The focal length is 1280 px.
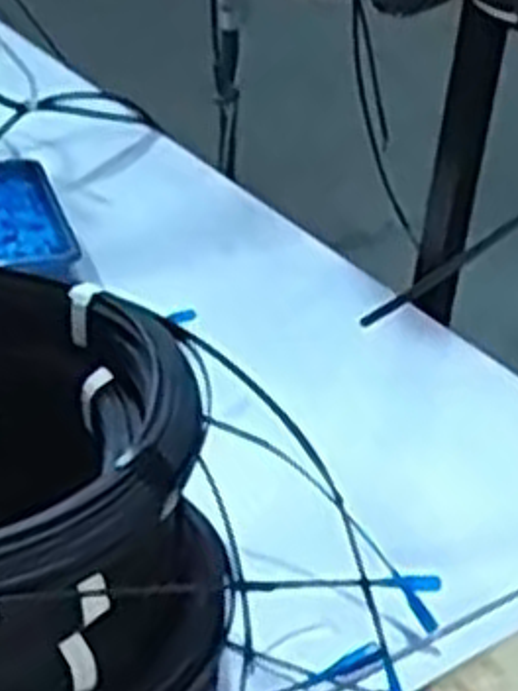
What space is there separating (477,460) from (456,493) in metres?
0.046

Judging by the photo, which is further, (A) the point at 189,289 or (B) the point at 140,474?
(A) the point at 189,289

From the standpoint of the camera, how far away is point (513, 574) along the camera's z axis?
0.976 m

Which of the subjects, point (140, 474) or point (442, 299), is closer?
point (140, 474)

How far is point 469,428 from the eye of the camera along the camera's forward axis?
3.541 feet

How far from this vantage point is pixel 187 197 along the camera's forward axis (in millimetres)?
1439

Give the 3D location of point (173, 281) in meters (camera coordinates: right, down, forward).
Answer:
(-0.088, -0.066, 1.326)

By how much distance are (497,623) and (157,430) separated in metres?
0.338

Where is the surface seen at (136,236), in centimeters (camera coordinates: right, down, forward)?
(-13.1, -11.7, 137.5)

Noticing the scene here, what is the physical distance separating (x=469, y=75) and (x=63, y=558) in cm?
72.9

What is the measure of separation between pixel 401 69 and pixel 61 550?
111.1cm

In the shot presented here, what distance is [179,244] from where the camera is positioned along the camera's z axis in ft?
4.513

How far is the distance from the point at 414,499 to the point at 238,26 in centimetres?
181.0

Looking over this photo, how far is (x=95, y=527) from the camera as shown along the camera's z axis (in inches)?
25.60

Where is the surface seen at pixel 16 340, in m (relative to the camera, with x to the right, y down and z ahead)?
(-0.165, -0.003, 0.879)

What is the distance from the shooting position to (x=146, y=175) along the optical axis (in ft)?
4.935

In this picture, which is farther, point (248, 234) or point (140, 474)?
point (248, 234)

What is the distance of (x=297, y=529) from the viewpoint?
3.213 feet

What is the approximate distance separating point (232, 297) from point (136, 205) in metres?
0.205

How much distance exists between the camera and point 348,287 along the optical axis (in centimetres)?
125.1

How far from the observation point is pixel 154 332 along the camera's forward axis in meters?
0.763
